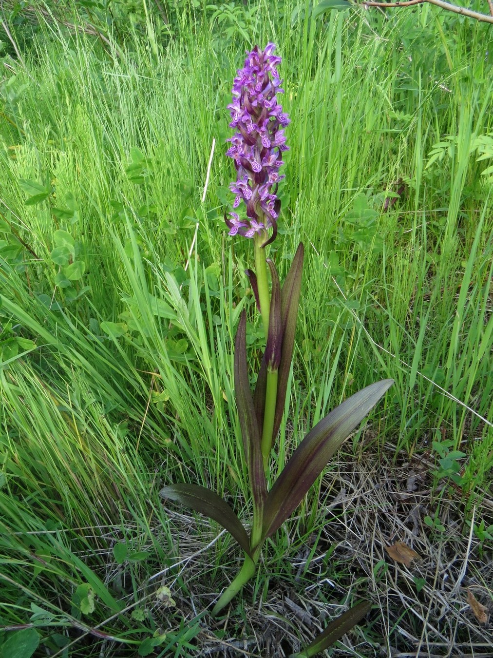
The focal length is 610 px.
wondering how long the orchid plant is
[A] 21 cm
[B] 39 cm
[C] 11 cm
B

